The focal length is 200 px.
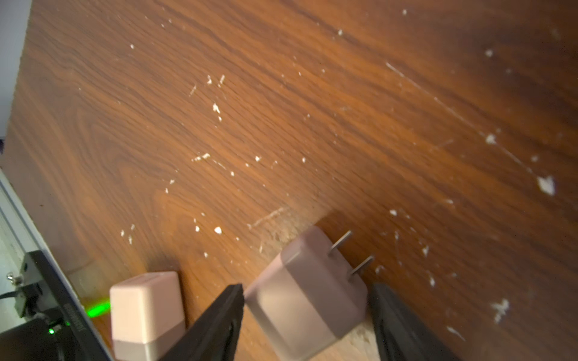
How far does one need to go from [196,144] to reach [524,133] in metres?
0.16

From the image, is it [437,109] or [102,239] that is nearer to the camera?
[437,109]

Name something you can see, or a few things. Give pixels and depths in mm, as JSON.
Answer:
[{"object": "pinkish-beige plug", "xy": [309, 297], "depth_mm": 80}, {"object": "table", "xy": [281, 109], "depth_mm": 113}]

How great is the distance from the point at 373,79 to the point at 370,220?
63mm

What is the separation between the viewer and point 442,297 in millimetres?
87

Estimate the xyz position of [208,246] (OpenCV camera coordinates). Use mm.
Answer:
(-57, 40, 133)

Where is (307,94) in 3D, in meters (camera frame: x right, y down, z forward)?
(0.006, -0.043, 0.107)

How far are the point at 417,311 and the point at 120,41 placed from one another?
0.26 meters

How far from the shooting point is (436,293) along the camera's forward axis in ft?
0.29

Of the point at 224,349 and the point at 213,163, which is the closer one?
the point at 224,349

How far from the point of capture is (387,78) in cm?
9.4

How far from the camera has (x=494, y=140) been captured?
8.1 centimetres

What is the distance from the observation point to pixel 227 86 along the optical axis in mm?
126

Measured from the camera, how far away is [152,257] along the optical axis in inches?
6.02

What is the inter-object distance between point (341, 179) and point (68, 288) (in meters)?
0.28

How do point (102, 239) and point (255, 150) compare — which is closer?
point (255, 150)

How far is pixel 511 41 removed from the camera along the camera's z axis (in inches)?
3.08

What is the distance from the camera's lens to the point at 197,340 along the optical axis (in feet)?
0.21
